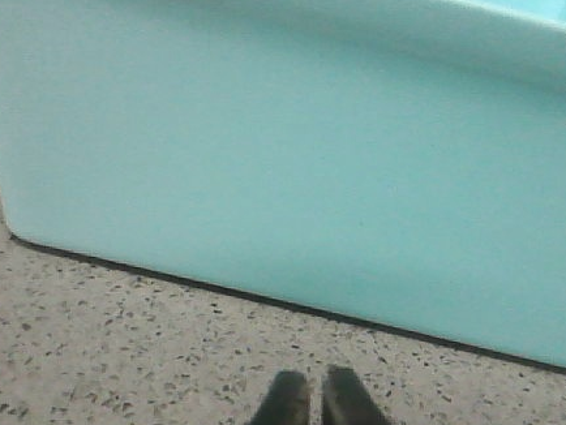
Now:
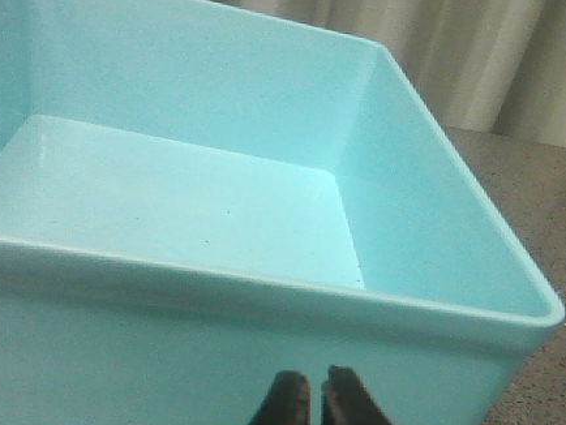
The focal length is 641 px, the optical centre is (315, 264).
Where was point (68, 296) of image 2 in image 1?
[330, 37]
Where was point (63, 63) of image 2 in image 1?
out of view
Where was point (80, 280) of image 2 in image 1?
[347, 14]
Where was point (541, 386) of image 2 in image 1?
out of view
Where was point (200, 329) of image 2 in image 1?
[467, 94]
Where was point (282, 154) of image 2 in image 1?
hidden
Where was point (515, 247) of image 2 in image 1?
out of view
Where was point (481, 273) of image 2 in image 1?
out of view
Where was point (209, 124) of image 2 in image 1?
hidden
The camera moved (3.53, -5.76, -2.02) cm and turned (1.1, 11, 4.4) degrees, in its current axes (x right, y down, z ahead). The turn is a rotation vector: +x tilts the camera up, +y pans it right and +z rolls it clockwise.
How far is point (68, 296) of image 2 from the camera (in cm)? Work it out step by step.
Match in image 1: (330, 37)
Lens distortion: small
Corrected for the turn = (330, 37) rotated by (-1.1, -11, -4.4) degrees = (189, 51)
Shift in y = 51 − 296 = -245 px
Pixels from centre = 51 − 264 = -213 px
Depth = (focal length × move down − pixels from centre × move ahead) / shift = (641 × (-5.76) − (-213) × (-2.02)) / (-245) = (-3692.16 − 430.26) / (-245) = -4122.42 / (-245) = 16.8 cm
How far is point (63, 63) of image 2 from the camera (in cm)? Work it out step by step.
Match in image 1: out of view, so can't triangulate
Estimated depth ≈ 42.5 cm
